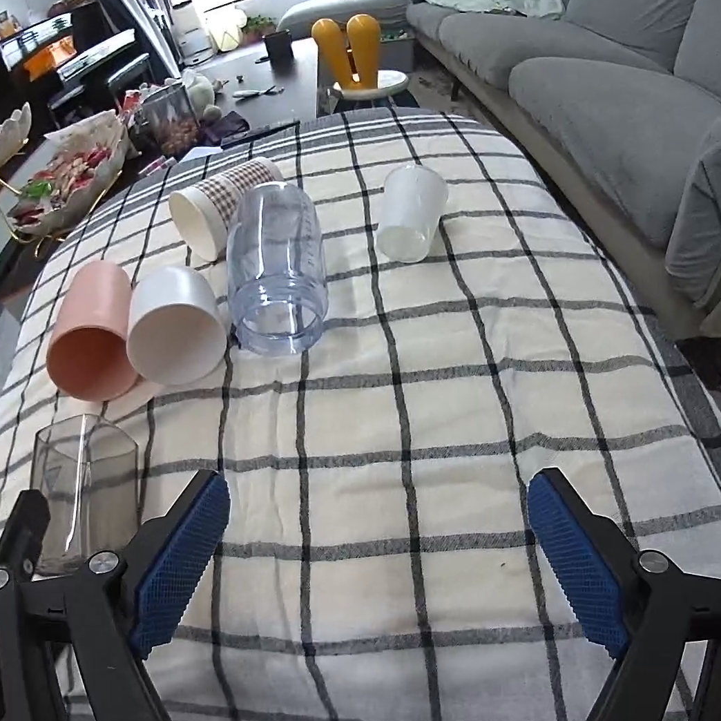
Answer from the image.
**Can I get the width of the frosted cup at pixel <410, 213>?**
I'd estimate 0.046 metres.

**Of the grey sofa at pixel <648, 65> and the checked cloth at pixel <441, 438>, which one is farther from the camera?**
The grey sofa is farther.

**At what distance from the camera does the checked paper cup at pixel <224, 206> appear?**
Close to 0.320 metres.

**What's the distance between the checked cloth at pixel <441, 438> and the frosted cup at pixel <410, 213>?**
My estimate is 0.160 metres.

